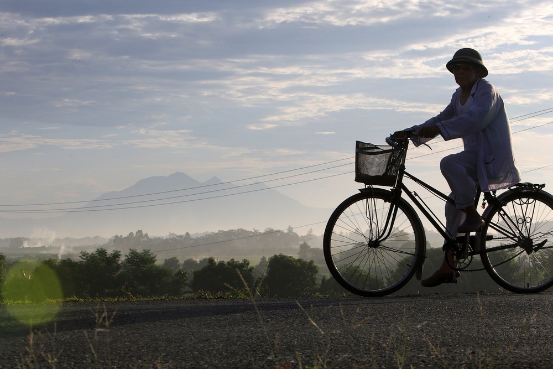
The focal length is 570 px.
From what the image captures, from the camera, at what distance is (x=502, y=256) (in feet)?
21.2

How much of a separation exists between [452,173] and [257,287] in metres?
2.73

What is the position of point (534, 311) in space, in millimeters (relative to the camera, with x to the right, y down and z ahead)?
(2263, 1111, 5000)

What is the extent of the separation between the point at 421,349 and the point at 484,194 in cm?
339

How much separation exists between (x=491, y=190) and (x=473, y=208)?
0.28 meters

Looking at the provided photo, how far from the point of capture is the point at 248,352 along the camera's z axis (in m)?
3.42

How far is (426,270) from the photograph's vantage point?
59.1 meters

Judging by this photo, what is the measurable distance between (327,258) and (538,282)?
2.52 meters

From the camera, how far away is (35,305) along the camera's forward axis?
6.39m

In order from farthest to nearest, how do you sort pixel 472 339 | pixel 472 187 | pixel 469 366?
1. pixel 472 187
2. pixel 472 339
3. pixel 469 366

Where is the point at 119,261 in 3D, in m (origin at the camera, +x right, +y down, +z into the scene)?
(-17.63, 8.61, 63.88)

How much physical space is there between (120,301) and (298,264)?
5317cm

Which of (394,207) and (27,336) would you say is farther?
(394,207)

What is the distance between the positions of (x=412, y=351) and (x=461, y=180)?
3018mm

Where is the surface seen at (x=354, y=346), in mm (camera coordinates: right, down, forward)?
(476, 993, 3494)

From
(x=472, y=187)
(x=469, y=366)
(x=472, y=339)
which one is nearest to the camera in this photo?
(x=469, y=366)

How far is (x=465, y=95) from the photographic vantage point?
6.37 meters

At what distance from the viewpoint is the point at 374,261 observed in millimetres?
6164

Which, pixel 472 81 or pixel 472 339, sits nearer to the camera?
pixel 472 339

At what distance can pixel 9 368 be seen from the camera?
10.5ft

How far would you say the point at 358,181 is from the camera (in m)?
6.12

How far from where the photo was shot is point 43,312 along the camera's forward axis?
5.48 meters

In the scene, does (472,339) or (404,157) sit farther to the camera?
(404,157)
